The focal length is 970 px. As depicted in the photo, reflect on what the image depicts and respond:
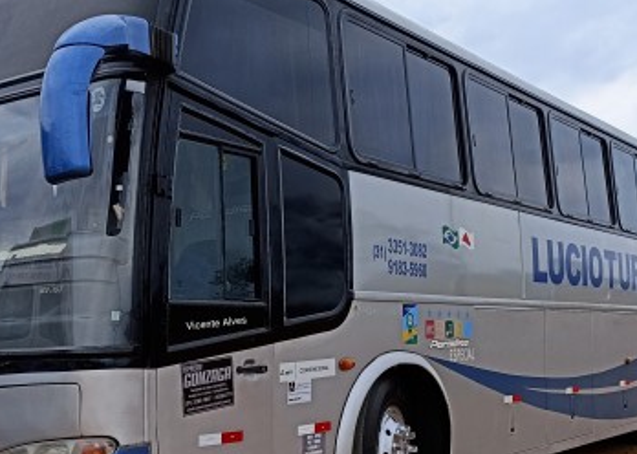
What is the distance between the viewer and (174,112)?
501 centimetres

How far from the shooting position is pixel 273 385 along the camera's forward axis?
5.53 m

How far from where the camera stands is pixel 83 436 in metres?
4.46

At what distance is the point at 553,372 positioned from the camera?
30.1ft

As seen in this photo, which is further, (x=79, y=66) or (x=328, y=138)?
(x=328, y=138)

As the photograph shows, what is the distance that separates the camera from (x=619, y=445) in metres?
12.7

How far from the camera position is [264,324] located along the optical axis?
5500mm

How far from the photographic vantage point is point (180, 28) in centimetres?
522

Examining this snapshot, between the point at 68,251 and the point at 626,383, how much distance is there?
8.04 metres

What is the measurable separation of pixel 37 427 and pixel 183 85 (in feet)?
6.18

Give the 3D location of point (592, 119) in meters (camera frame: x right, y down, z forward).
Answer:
(3.12, -1.22, 11.18)

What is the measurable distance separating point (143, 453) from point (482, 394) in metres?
3.85

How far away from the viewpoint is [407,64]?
7545 millimetres

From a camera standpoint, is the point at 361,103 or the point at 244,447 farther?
the point at 361,103

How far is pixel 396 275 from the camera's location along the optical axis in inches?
270

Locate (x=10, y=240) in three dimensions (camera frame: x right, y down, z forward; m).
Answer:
(-1.54, 0.07, 4.84)

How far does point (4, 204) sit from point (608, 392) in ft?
24.7

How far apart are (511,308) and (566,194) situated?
209cm

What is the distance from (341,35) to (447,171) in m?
1.61

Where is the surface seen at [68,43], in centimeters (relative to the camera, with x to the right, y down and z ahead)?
(-112, -83, 438)

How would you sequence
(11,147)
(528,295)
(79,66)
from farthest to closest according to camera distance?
(528,295), (11,147), (79,66)

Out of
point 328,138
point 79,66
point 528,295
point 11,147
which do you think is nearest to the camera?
point 79,66

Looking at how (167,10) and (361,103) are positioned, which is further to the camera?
(361,103)
